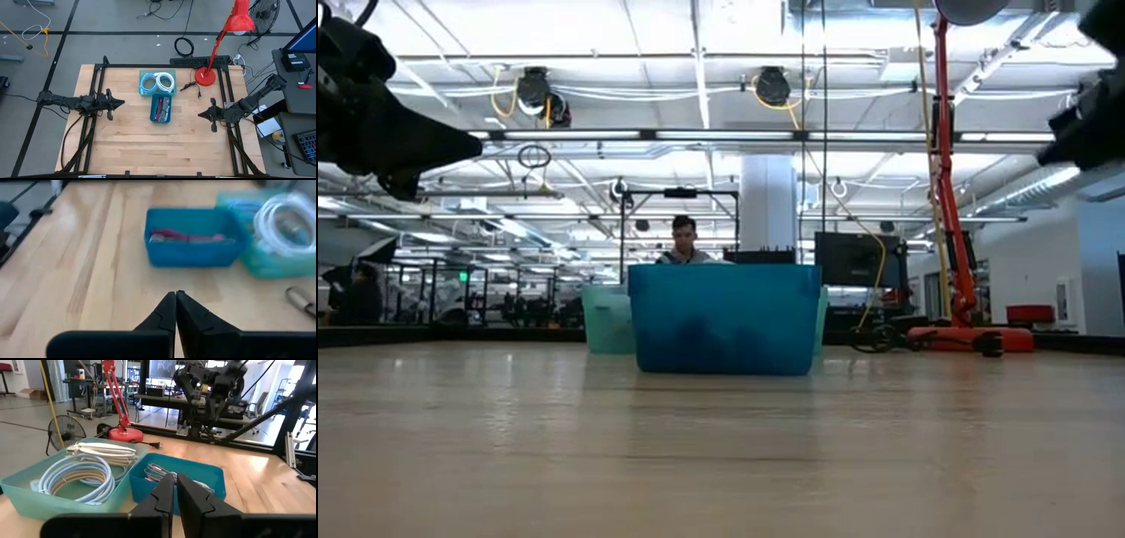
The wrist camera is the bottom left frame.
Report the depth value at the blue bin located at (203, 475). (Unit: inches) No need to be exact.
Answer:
Depth: 15 in.
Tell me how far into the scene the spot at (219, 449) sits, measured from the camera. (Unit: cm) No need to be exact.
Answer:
Estimated at 66 cm.
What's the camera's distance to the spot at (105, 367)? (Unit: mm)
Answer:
Somewhere near 598 mm.
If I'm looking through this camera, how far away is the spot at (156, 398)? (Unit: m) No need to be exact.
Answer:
The spot at (156, 398) sits about 1.08 m away.
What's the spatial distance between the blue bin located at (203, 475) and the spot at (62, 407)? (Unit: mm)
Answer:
Estimated: 4325 mm.
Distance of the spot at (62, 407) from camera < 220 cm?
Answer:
no
